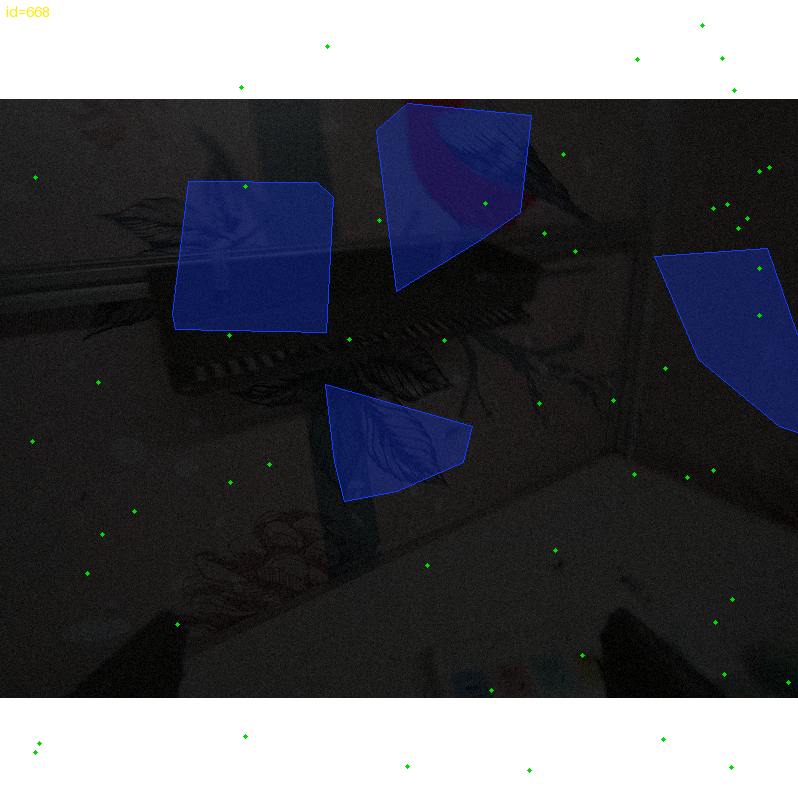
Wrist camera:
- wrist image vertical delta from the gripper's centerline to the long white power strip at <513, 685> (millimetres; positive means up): -339
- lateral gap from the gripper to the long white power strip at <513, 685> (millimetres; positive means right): 124
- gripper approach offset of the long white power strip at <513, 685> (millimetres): 183
